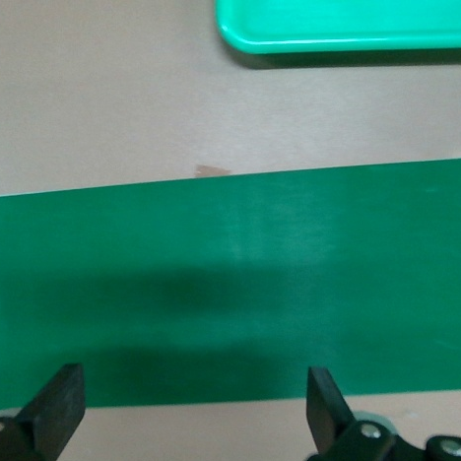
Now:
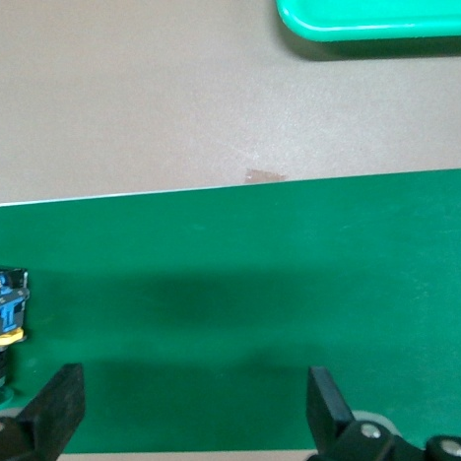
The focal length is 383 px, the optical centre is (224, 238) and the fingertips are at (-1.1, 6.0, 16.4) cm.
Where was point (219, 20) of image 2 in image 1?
[169, 32]
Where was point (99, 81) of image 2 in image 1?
[64, 86]
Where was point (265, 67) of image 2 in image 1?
[210, 74]
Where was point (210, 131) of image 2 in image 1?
[163, 131]
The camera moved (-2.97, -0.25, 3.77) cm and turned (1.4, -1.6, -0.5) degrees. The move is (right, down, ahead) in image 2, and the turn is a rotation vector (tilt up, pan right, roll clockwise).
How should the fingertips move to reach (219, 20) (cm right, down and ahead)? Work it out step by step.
In image 1: (169, 32)
Lens distortion: small
Without the rotation = (169, 32) rotated by (-1.4, 1.6, 0.5) degrees = (182, 44)
Shift in x = 182 − 219 = -37 px
Pixels from centre = 182 − 224 = -42 px
Depth = (focal length × move right − pixels from centre × move ahead) ÷ shift = (383 × (-2.97) − (-42) × 3.77) ÷ (-37) = (-1137.51 − (-158.34)) ÷ (-37) = -979.17 ÷ (-37) = 26.5 cm
Right of the camera ≈ -0.4 cm
Down from the camera ≈ -15.3 cm
From the fingertips = (right, down, depth) − fingertips = (-0.4, -15.3, 26.5) − (-1.1, 6.0, 16.4) = (0.7, -21.3, 10.1) cm
Between the fingers? no
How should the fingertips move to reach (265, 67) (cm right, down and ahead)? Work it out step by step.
In image 1: (210, 74)
Lens distortion: small
Without the rotation = (210, 74) rotated by (-1.4, 1.6, 0.5) degrees = (222, 85)
Shift in x = 222 − 265 = -43 px
Pixels from centre = 222 − 224 = -2 px
Depth = (focal length × move right − pixels from centre × move ahead) ÷ shift = (383 × (-2.97) − (-2) × 3.77) ÷ (-43) = (-1137.51 − (-7.54)) ÷ (-43) = -1129.97 ÷ (-43) = 26.3 cm
Right of the camera = (x − centre x) × depth ÷ focal length = (265 − 224) × 26.3 ÷ 383 = 2.8 cm
Down from the camera = (y − centre y) × depth ÷ focal length = (67 − 238) × 26.3 ÷ 383 = -11.7 cm
From the fingertips = (right, down, depth) − fingertips = (2.8, -11.7, 26.3) − (-1.1, 6.0, 16.4) = (3.9, -17.7, 9.9) cm
Between the fingers? no
